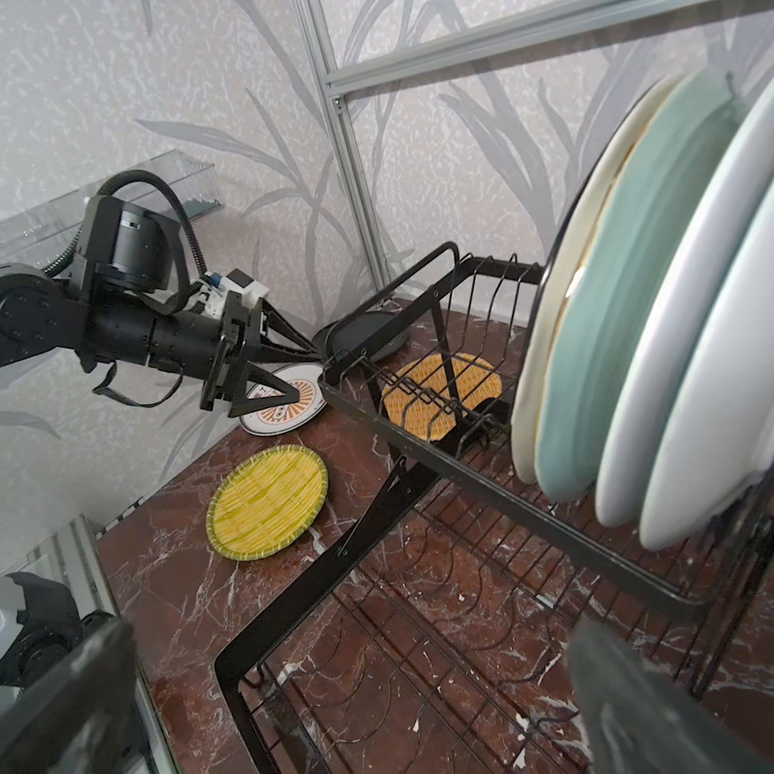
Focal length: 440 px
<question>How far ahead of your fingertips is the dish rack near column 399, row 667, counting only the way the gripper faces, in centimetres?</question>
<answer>19.8 centimetres</answer>
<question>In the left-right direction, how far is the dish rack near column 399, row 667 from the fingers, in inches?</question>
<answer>Right 1.8 inches</answer>
